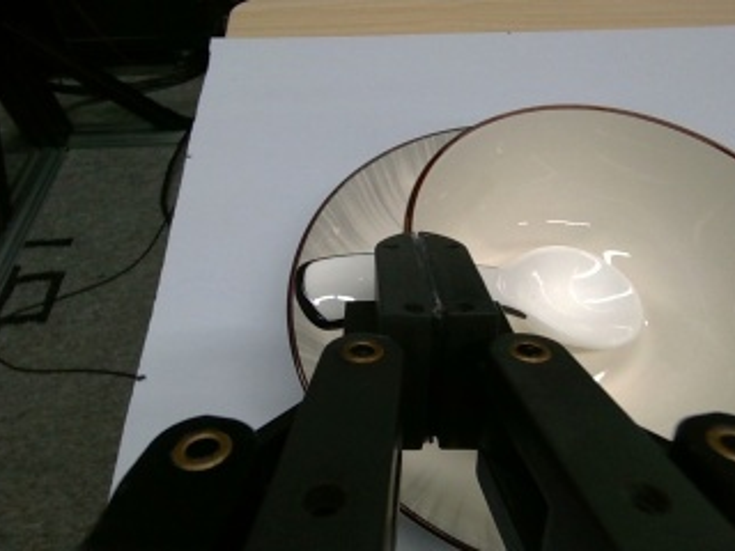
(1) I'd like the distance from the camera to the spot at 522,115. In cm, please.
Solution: 16.1 cm.
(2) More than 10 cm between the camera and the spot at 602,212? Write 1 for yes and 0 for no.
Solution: 1
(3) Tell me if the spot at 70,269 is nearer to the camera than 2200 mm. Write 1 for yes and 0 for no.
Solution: 1
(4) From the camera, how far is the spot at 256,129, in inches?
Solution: 10.8 in.
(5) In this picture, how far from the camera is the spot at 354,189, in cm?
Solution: 20.6 cm.
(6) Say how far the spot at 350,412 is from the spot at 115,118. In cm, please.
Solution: 145.4 cm.
